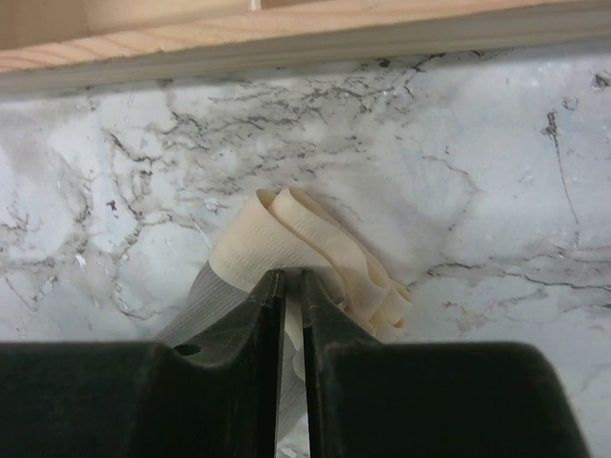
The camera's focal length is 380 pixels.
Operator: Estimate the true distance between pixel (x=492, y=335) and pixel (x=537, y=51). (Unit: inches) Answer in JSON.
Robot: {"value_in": 3.9}
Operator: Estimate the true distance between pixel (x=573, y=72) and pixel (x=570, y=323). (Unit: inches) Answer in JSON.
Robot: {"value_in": 3.3}
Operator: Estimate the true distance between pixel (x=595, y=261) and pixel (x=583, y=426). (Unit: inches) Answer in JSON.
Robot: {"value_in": 2.6}
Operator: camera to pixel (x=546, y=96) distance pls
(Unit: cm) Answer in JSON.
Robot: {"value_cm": 11.4}
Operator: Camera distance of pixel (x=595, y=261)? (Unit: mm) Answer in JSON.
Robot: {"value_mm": 121}
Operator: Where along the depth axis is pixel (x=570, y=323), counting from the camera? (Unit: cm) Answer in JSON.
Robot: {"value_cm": 12.9}
